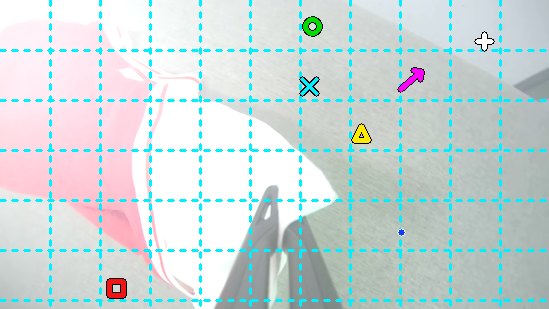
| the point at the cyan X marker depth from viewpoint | 0.208 m |
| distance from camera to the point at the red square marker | 0.177 m |
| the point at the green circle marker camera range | 0.226 m |
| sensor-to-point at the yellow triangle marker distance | 0.199 m |
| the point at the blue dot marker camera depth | 0.182 m |
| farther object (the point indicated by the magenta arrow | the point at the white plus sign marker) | The point at the white plus sign marker |
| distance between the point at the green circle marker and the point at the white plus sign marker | 0.291 m |
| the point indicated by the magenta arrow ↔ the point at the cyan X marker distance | 0.125 m |
